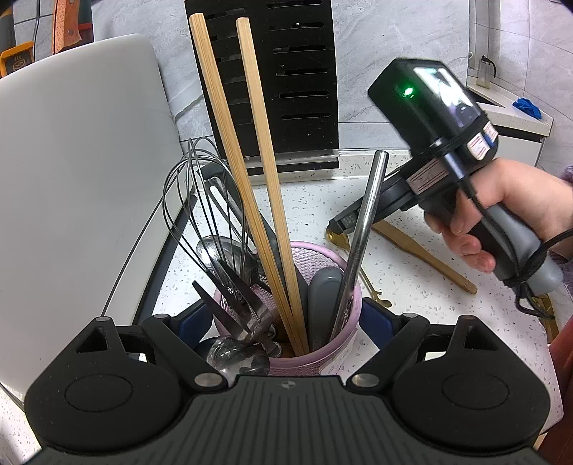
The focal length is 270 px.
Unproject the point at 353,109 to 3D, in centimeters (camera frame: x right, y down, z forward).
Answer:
(9.1, -17.6, 32.8)

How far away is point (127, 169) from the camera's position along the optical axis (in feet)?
0.748

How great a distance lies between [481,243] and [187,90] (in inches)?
14.59

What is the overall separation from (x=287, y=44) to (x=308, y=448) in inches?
12.27

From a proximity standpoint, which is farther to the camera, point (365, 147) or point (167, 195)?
point (365, 147)

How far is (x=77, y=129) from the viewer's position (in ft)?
0.490

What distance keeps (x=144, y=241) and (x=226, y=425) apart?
0.848 feet

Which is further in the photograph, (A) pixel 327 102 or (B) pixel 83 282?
(A) pixel 327 102

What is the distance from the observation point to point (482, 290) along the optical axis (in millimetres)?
224

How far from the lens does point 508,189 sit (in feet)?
0.377

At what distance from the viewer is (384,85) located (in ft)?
0.394

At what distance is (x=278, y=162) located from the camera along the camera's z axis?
33.7 cm

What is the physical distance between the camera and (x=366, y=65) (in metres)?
0.281

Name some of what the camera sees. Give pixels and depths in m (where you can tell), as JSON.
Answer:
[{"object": "pink mesh holder", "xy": [343, 343]}, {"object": "pale appliance", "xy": [79, 161], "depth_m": 0.157}, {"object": "wooden spatula", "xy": [422, 250], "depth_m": 0.271}, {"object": "wire whisk", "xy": [208, 200]}, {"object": "gold utensil", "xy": [337, 234]}, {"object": "steel handle", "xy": [362, 233]}]

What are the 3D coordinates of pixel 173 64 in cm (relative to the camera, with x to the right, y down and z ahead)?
(-15.1, -23.0, 27.6)

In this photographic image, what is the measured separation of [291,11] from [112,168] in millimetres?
238

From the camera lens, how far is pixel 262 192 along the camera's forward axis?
0.384 m

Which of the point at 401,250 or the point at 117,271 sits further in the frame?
the point at 401,250
